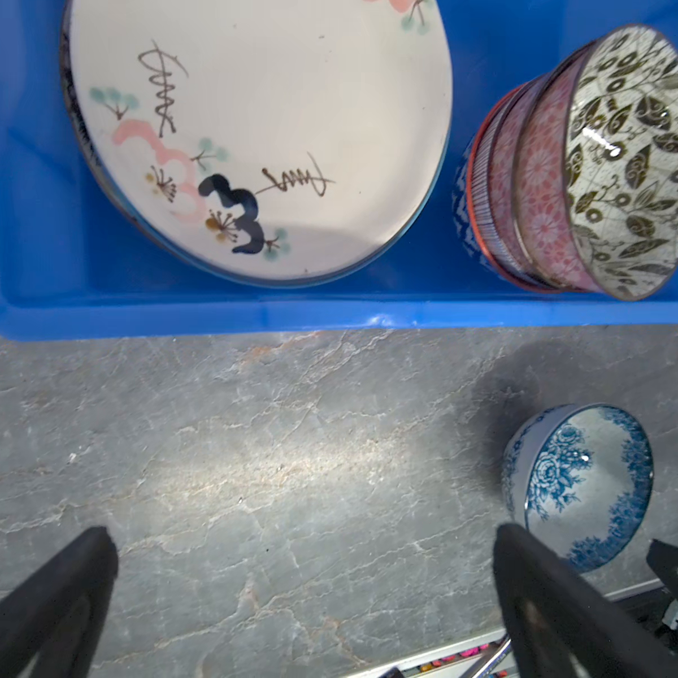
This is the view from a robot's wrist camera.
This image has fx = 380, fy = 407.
How deep is the plastic bin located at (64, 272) relative to the fingertips, in the gripper's pointing direction?
Options: 5 inches | 9 inches | 3 inches
5 inches
Using the camera on my hand, how far up or down is the plastic bin from where I point?
Options: 1 inch up | 1 inch down
1 inch up
What lateral offset do the fingertips have to make up to be aligned with the plastic bin?
Options: 5 inches to the left | 5 inches to the right
5 inches to the left
Describe the move, relative to the hand, that would put the fingertips at the cream floral plate located at (264, 116).
Options: 1 inch to the left, 4 inches up, 7 inches forward | 1 inch to the left, 4 inches down, 7 inches forward
1 inch to the left, 4 inches up, 7 inches forward
